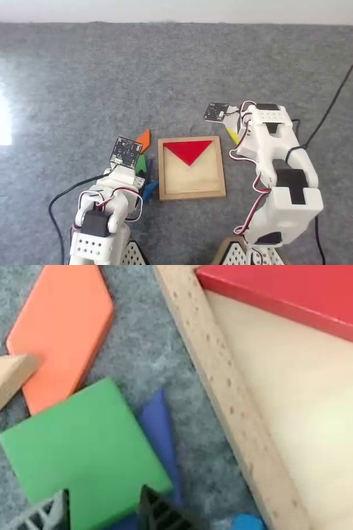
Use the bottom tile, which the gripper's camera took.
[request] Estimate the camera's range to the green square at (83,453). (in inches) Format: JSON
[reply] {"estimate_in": 5.3}
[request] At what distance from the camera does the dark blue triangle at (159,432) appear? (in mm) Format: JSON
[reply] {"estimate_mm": 147}
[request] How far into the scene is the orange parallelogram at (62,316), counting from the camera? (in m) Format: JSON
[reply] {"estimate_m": 0.157}
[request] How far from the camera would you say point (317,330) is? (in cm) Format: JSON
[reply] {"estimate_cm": 16.5}
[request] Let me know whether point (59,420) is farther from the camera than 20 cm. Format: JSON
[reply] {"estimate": false}
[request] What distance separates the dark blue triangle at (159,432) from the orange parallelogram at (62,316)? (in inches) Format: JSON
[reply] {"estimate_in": 1.8}
